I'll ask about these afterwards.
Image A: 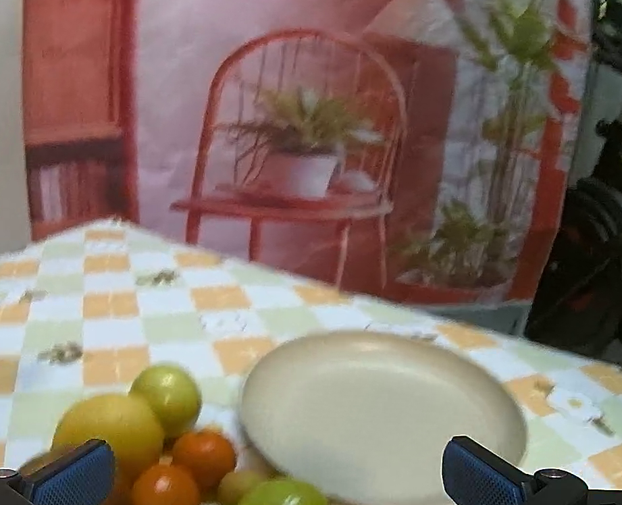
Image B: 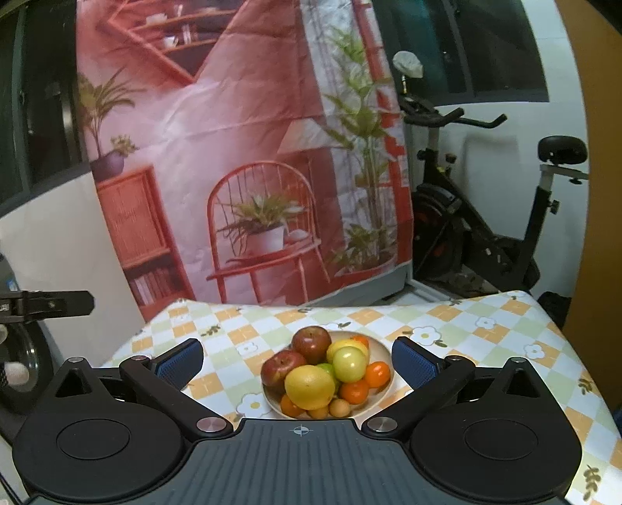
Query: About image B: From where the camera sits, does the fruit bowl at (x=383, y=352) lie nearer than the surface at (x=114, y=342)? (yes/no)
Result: yes
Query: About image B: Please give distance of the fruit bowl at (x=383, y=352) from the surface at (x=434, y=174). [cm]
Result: 108.1 cm
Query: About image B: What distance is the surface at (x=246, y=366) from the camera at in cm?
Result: 47.7 cm
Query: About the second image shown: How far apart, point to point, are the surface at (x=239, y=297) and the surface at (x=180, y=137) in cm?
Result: 60.8 cm
